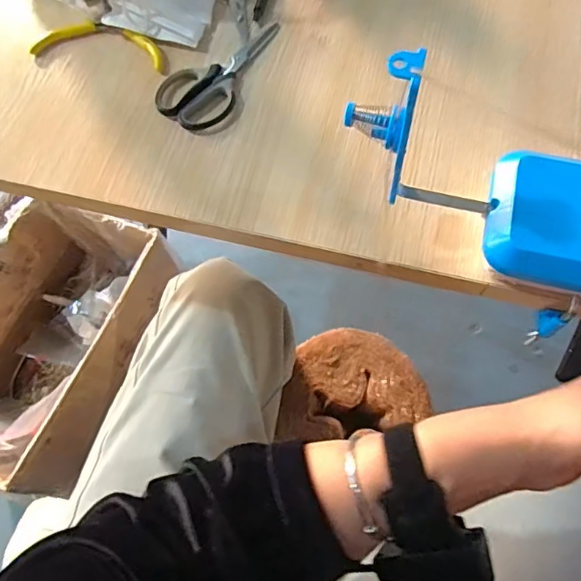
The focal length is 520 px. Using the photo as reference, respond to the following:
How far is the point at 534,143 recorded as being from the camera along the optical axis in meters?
0.436

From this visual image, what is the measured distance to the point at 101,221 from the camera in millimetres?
928

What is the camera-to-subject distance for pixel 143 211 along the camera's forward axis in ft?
1.436

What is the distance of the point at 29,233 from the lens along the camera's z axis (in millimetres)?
941

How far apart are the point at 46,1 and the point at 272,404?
53.3 centimetres

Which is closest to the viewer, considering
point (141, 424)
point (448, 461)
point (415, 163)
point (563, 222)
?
point (448, 461)

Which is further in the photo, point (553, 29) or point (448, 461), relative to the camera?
point (553, 29)

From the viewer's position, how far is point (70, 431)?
831 mm

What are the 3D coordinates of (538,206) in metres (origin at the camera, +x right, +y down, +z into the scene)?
(0.173, -0.058, 0.349)

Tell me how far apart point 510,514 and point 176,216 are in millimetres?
403

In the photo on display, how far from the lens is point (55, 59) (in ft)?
1.665

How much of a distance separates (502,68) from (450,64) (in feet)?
0.164

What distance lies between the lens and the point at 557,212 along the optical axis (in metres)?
0.342

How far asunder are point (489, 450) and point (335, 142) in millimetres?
286

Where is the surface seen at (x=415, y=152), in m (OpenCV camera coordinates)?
(0.109, -0.121, 0.441)

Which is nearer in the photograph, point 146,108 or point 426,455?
point 426,455

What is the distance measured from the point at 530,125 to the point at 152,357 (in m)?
0.457

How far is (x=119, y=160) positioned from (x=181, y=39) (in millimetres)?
141

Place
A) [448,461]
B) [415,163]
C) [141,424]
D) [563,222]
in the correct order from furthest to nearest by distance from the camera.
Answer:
1. [141,424]
2. [415,163]
3. [563,222]
4. [448,461]

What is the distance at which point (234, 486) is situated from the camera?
319mm

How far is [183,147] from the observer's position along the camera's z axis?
1.514 feet

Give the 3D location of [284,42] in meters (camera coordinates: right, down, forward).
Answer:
(-0.005, -0.245, 0.502)

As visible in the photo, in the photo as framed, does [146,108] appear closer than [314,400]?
Yes
